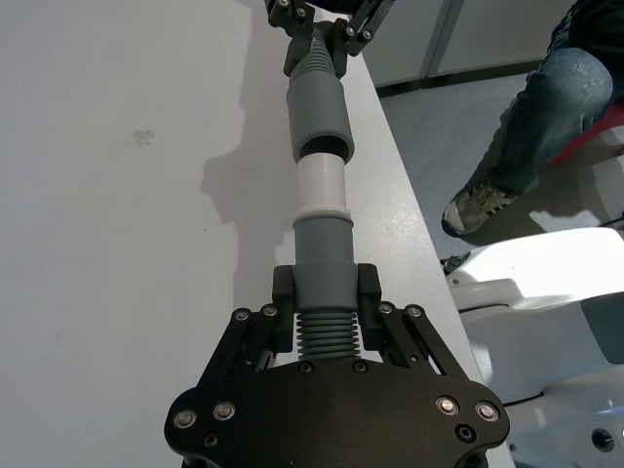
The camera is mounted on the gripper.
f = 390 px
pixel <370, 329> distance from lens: 0.154 m.
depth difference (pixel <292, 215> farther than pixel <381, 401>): 0.172 m.
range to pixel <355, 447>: 0.100 m.
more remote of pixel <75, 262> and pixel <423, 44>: Pixel <423, 44>.
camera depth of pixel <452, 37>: 1.158 m.
